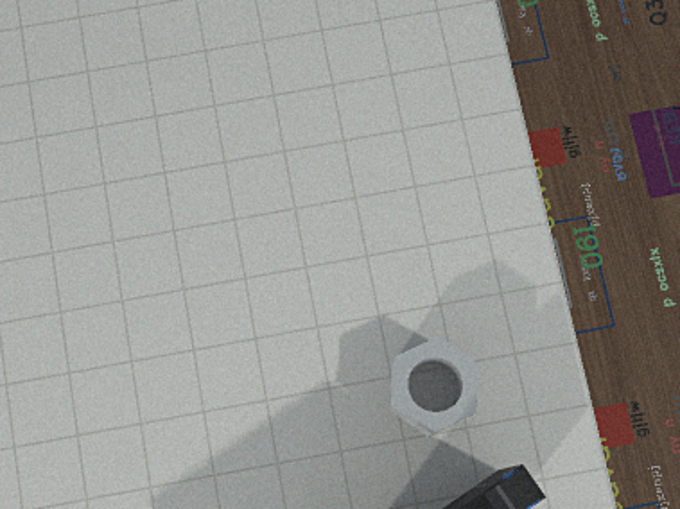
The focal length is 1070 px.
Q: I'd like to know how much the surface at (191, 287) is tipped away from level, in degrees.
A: 0
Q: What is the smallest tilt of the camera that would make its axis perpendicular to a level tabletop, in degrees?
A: 14
